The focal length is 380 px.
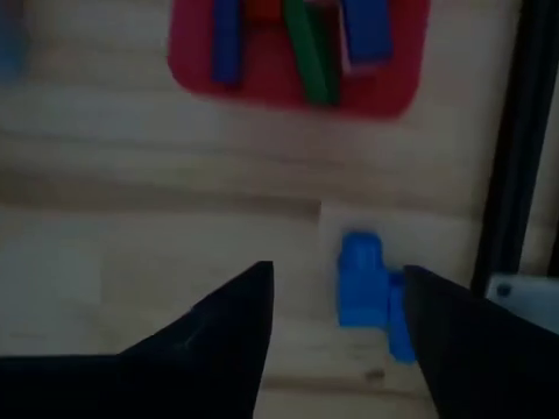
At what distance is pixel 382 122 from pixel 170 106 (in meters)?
0.145

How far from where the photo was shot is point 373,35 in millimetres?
217

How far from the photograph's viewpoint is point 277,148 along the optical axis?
26.3cm

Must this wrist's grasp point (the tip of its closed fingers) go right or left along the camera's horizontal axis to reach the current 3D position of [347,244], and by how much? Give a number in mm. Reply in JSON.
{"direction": "right", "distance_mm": 27}

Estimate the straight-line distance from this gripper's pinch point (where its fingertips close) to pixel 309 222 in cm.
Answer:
16.1

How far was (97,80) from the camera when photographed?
0.264 meters

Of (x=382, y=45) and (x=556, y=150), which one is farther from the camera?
(x=556, y=150)

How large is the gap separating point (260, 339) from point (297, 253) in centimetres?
18.4

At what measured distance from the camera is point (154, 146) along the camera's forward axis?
26.8cm

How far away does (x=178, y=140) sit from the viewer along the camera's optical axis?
26.6 cm

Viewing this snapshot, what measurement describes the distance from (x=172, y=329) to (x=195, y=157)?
8.28 inches

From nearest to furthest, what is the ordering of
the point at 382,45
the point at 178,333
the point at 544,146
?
the point at 178,333
the point at 382,45
the point at 544,146

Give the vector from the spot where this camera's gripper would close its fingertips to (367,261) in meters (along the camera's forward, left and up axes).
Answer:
(0.135, -0.039, -0.014)

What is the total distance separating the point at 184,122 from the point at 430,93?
16.8 cm

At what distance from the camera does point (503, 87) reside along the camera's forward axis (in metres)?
0.246

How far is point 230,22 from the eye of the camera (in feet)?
0.715

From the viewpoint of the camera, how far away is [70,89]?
0.873ft

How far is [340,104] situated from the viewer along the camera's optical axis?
0.814 ft

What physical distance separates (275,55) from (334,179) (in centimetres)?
9.1

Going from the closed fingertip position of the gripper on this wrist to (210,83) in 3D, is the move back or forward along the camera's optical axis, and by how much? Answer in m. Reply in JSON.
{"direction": "forward", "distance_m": 0.111}

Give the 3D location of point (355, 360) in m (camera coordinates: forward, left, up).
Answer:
(0.281, -0.058, -0.114)

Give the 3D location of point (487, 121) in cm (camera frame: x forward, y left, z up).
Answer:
(25.0, -14.3, 6.0)

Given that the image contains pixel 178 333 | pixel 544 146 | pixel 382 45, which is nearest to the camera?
pixel 178 333

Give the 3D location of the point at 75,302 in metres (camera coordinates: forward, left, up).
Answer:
(0.288, 0.150, -0.068)

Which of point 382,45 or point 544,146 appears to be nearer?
point 382,45

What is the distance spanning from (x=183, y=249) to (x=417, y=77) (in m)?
0.201
